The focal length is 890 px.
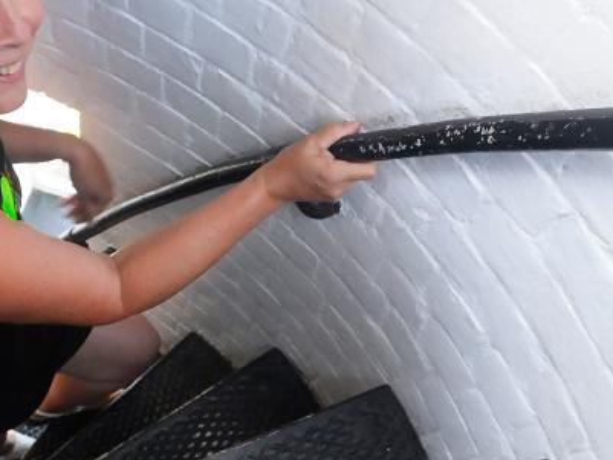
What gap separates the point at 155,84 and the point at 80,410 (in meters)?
1.57

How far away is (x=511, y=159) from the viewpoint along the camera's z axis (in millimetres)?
1499

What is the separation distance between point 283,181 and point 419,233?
33 cm

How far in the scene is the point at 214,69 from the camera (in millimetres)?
2074

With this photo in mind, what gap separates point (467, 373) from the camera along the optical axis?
1.95 m

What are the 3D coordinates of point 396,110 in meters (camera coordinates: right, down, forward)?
(0.15, -0.21, 1.63)

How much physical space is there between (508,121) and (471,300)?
0.58 metres

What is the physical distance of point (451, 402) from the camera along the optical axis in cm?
207

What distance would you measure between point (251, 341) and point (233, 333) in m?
0.12

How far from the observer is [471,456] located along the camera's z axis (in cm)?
204

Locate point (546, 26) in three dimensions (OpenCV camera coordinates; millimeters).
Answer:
(313, -266, 1269)

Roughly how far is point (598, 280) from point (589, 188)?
0.50 ft

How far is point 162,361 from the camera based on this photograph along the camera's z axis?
3204mm

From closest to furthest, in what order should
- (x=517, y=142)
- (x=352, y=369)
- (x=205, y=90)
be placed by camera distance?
(x=517, y=142) → (x=205, y=90) → (x=352, y=369)

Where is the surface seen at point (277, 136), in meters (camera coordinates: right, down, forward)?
(-0.07, -0.21, 2.06)

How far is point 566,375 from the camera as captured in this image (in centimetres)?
160

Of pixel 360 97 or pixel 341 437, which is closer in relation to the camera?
pixel 360 97

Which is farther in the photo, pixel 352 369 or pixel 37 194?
pixel 37 194

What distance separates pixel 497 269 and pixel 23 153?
136 cm

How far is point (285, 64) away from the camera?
1867 millimetres

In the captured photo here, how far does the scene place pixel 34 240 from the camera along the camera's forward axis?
58.2 inches

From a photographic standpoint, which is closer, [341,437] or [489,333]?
[489,333]

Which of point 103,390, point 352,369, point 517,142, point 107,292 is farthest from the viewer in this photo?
point 103,390
